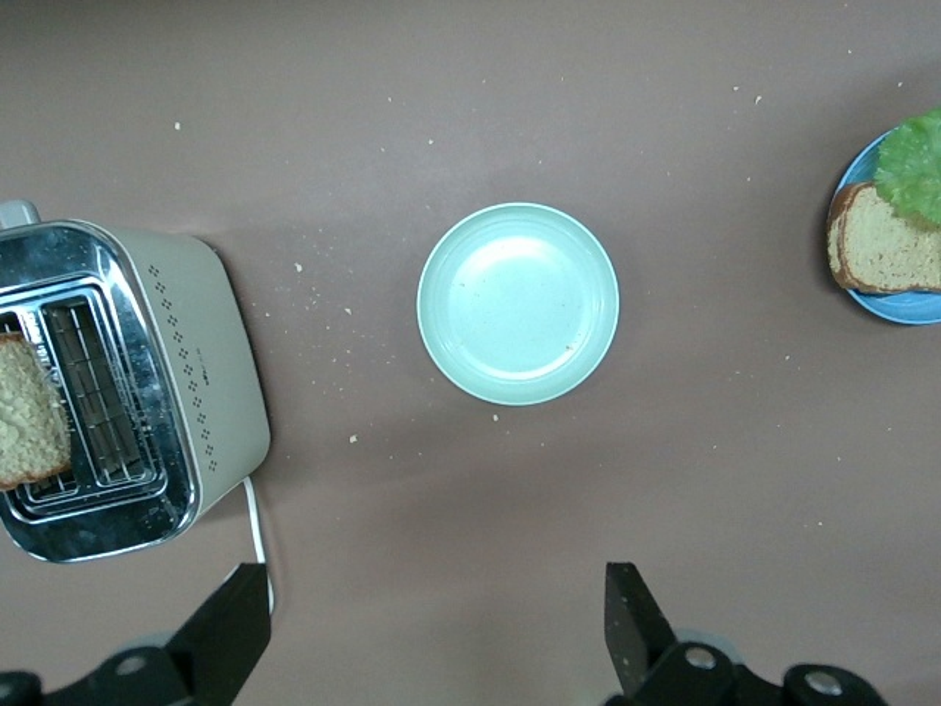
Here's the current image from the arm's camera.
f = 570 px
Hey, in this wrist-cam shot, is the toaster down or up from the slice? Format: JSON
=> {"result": "up"}
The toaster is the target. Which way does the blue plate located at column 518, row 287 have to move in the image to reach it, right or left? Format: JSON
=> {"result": "left"}
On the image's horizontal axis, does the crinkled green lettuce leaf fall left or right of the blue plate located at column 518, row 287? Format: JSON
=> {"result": "right"}
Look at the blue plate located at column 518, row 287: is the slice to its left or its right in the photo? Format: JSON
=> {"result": "left"}
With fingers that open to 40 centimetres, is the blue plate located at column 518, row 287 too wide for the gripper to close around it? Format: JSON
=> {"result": false}
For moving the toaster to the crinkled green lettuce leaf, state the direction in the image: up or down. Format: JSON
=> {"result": "up"}
